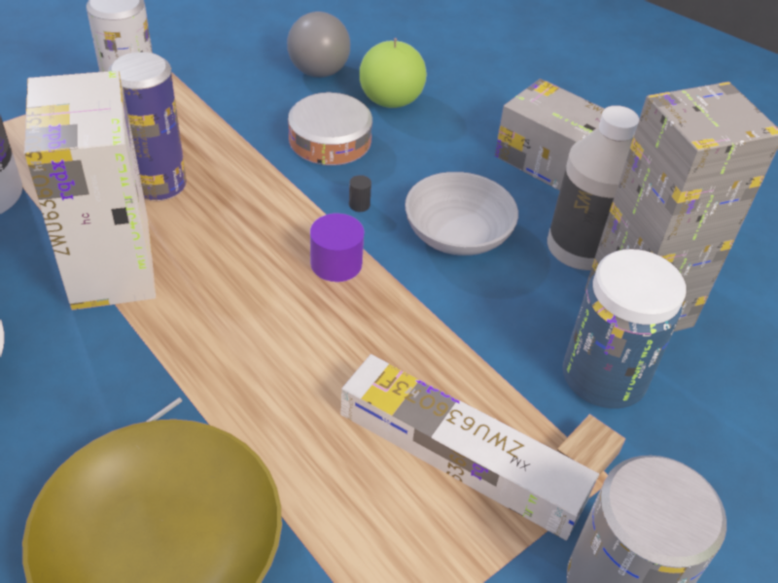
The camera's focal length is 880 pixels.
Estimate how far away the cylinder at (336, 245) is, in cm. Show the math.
True size ≈ 6.0 cm
Edge pixels: (336, 214), (336, 281)
Size in pixels = 281 − 214 = 67 px
Depth = focal length × true size ÷ size in pixels = 880 × 6.0 ÷ 67 = 78.8 cm
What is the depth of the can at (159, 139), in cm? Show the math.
True size ≈ 13.6 cm
Edge pixels: (135, 53), (175, 195)
Size in pixels = √((175 − 135)² + (195 − 53)²) = 148 px
Depth = focal length × true size ÷ size in pixels = 880 × 13.6 ÷ 148 = 80.9 cm
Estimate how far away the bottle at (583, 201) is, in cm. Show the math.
True size ≈ 15.2 cm
Edge pixels: (564, 262), (614, 106)
Size in pixels = √((614 − 564)² + (262 − 106)²) = 164 px
Depth = focal length × true size ÷ size in pixels = 880 × 15.2 ÷ 164 = 81.6 cm
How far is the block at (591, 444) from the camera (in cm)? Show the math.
True size ≈ 3.4 cm
Edge pixels: (573, 432), (612, 459)
Size in pixels = √((612 − 573)² + (459 − 432)²) = 47 px
Depth = focal length × true size ÷ size in pixels = 880 × 3.4 ÷ 47 = 63.7 cm
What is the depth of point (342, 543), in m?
0.612
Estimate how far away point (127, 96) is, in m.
0.752
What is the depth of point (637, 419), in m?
0.700
